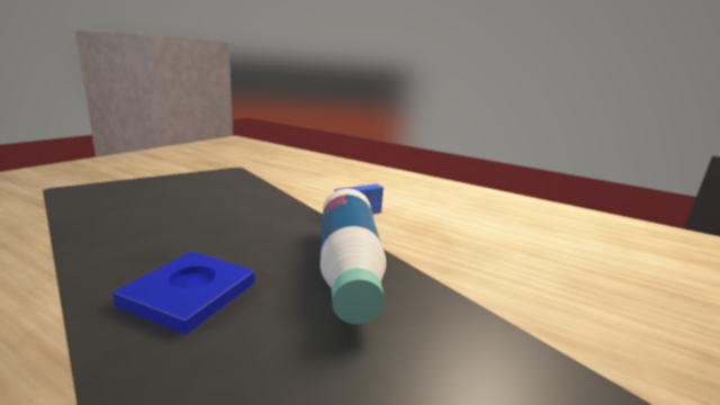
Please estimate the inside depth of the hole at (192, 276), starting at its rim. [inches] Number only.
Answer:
0.2
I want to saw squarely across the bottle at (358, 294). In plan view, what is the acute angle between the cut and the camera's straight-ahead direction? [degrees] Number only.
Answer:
85
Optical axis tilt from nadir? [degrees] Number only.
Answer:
70
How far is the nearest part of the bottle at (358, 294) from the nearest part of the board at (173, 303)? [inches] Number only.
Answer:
1.8
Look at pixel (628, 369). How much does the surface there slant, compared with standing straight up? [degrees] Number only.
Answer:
90
